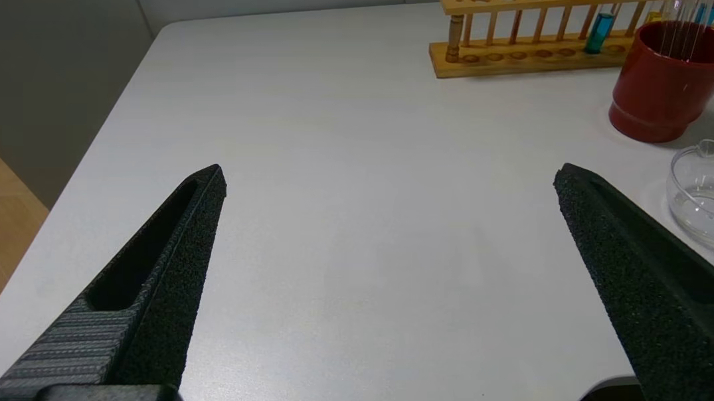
Operator: Which one is closer up, the surface at 593,106 or the surface at 368,9?
Robot: The surface at 593,106
Operator: Tell me how far into the scene the surface at 648,180 sits, measured from the camera.
Robot: About 12.8 in
Operator: For this photo, is the surface at 555,90 or the surface at 386,293 closer to the camera?
Robot: The surface at 386,293
